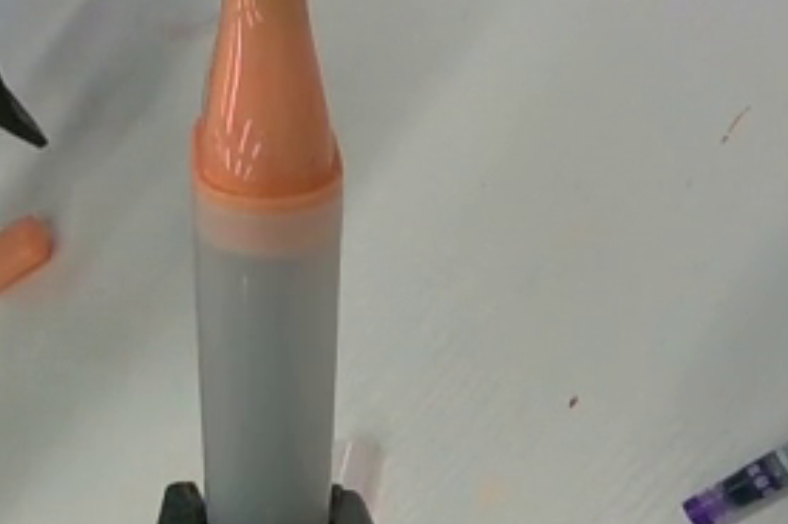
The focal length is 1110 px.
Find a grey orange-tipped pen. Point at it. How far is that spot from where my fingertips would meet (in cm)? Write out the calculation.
Where the fingertips would meet: pixel (281, 519), depth ~ 14.9 cm
Grey orange-tipped pen: pixel (265, 148), depth ~ 9.4 cm
Ahead = object depth - fingertip depth = 9.4 - 14.9 = -5.5 cm
Right of the fingertips ~ -0.1 cm
Down from the fingertips ~ -3.9 cm
Total distance = sqrt(ahead**2 + right**2 + down**2) = sqrt((-5.5)**2 + (-0.1)**2 + (-3.9)**2) = 6.7 cm
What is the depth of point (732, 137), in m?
0.335
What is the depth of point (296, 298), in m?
0.101
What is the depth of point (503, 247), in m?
0.368
